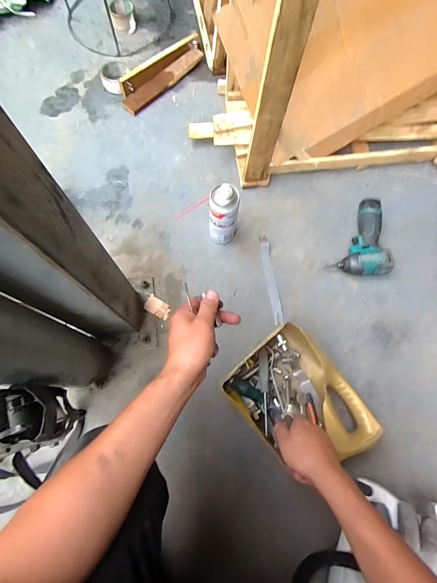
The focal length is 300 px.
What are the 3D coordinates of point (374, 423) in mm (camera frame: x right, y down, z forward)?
(307, 261, 587)

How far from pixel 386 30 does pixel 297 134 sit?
28.6cm

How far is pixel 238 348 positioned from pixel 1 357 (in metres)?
0.46

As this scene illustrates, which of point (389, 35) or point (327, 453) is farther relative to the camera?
point (389, 35)

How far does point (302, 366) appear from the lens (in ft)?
2.23

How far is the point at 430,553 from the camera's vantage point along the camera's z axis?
484 millimetres

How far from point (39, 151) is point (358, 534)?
42.08 inches

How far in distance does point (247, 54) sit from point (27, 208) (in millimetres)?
667

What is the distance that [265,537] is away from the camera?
577mm

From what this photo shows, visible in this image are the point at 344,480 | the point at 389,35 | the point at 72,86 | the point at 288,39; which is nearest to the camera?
the point at 344,480

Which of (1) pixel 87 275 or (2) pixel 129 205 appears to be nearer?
(1) pixel 87 275

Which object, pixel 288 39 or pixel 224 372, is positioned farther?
pixel 224 372

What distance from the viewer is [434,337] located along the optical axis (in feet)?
2.29

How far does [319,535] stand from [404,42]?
1.10m

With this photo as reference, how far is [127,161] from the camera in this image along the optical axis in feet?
2.80

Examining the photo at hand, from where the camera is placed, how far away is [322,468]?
382 mm

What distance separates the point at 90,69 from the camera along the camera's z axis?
0.95m

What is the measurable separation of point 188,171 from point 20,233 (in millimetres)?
651

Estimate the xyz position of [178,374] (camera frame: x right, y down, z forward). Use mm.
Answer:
(-46, 94, 339)

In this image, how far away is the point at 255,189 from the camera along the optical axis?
32.94 inches

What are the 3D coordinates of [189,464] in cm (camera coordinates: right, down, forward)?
(-6.1, 35.9, 61.9)

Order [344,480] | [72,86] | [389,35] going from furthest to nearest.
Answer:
1. [72,86]
2. [389,35]
3. [344,480]

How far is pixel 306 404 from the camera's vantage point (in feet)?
2.07
